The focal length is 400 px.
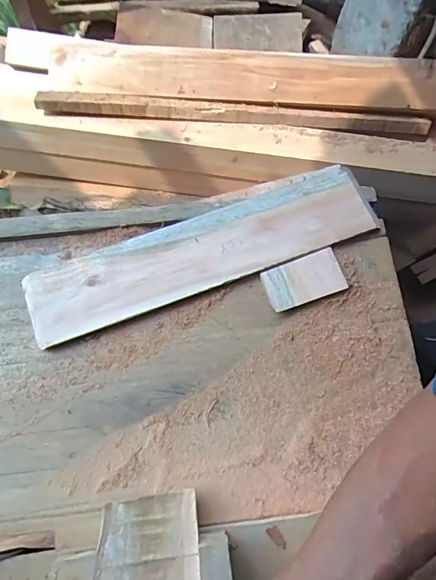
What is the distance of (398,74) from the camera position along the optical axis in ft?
2.303

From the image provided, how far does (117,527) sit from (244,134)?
0.618 m

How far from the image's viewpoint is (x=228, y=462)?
0.465m

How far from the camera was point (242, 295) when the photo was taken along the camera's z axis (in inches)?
20.60

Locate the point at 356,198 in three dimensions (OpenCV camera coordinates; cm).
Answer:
(19.1, -12.7, 54.9)

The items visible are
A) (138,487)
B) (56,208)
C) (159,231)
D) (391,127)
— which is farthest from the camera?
(56,208)

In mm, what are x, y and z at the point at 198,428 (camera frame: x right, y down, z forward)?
(-23, 167, 477)

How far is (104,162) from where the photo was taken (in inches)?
29.53

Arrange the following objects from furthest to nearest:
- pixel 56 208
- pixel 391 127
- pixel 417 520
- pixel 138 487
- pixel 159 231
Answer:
pixel 56 208
pixel 391 127
pixel 159 231
pixel 138 487
pixel 417 520

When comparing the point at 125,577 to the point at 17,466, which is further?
the point at 17,466

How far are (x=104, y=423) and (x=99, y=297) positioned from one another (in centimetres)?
15.4

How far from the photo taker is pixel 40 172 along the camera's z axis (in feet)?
2.632

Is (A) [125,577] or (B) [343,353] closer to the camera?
(A) [125,577]

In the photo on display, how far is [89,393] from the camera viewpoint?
1.600 ft

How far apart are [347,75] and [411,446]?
2.130 ft

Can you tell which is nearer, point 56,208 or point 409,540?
point 409,540

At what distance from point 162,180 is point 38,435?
0.500m

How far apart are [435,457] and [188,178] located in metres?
0.619

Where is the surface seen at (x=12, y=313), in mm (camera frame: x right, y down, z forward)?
(-266, 30, 515)

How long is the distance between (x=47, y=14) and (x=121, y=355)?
0.828m

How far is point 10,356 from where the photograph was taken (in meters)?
0.499

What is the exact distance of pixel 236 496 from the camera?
45.7 centimetres

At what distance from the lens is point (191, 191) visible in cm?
78.8
